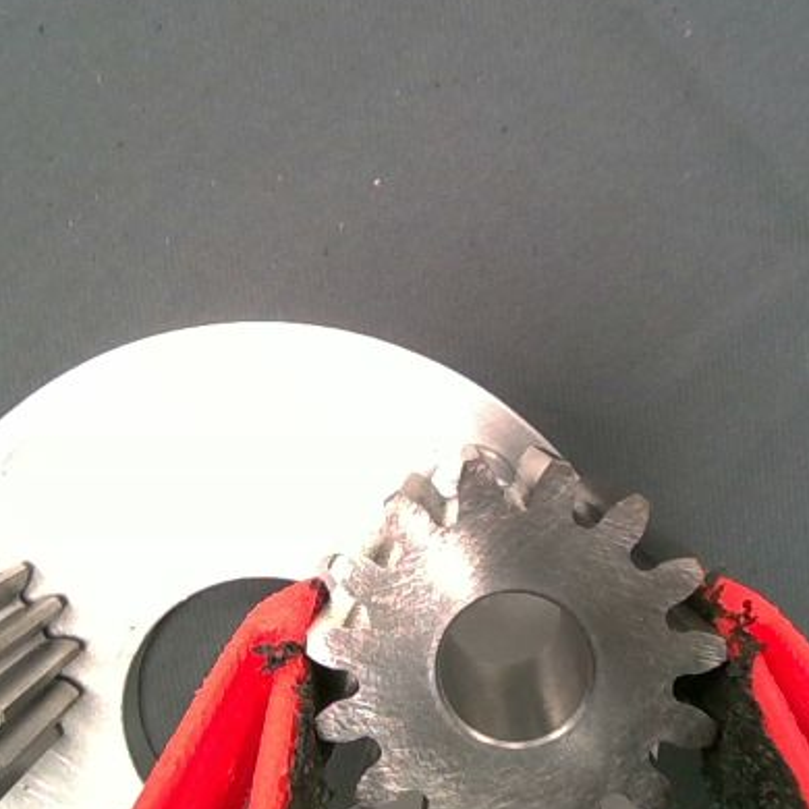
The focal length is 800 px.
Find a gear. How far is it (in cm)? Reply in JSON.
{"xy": [536, 652], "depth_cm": 8.4}
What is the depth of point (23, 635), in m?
0.129
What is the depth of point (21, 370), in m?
0.146
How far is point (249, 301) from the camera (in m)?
0.145
